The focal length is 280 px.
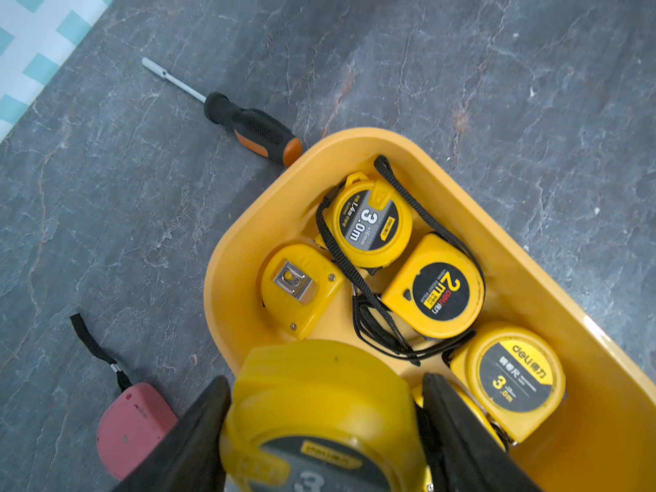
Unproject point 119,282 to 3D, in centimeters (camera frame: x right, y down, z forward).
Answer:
(-19.8, 3.2, 26.0)

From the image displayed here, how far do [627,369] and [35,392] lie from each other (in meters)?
0.448

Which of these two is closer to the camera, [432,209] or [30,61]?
[432,209]

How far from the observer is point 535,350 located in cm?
16.9

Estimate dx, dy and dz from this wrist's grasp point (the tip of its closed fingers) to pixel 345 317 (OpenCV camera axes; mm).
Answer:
(14, 4, 120)

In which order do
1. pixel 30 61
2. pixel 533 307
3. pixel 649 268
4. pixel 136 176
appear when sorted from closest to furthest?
pixel 533 307 → pixel 649 268 → pixel 136 176 → pixel 30 61

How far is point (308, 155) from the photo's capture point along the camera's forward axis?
6.60 inches

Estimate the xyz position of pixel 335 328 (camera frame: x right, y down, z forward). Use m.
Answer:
(0.006, 0.060, 0.217)

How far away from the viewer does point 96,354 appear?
24.8 cm

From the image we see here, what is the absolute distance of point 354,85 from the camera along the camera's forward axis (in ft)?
0.776

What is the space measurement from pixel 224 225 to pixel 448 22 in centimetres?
25.1

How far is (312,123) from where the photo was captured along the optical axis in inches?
9.45

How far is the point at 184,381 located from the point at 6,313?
21.5 centimetres

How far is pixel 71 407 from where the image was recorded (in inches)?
10.10

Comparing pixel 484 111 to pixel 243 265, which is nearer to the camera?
pixel 243 265

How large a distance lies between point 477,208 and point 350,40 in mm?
189

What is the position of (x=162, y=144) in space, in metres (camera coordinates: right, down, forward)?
(-0.163, -0.093, 0.266)

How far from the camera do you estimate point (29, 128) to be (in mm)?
298

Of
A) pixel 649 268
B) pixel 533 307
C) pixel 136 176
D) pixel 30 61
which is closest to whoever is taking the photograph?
pixel 533 307

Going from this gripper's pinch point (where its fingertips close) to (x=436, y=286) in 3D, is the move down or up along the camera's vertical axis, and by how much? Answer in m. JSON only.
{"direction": "up", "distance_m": 0.023}

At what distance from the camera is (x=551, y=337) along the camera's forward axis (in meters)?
0.167

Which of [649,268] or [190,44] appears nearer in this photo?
[649,268]

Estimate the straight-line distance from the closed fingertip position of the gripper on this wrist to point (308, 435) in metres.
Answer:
0.029

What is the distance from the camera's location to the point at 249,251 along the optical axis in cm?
19.4

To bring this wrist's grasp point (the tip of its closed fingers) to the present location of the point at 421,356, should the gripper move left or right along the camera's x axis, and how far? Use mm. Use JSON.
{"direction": "right", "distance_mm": 66}

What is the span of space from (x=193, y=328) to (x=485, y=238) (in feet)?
0.771

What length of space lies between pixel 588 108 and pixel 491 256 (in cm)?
14.6
